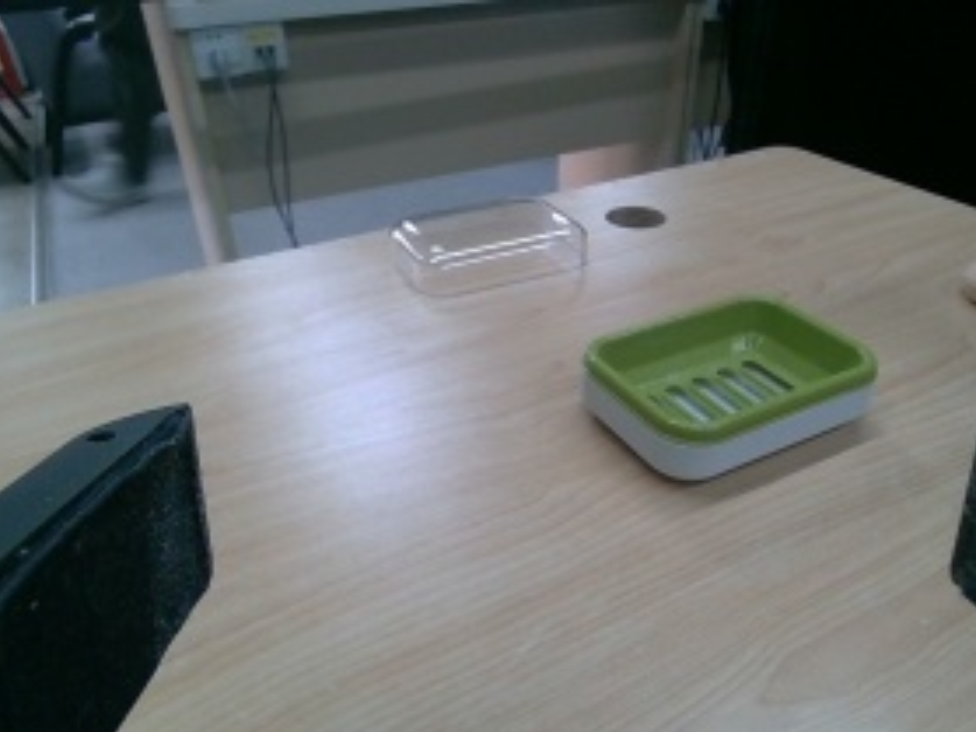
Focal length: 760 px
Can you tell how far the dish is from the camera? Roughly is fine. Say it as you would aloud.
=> forty centimetres
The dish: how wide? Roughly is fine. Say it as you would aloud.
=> thirteen centimetres
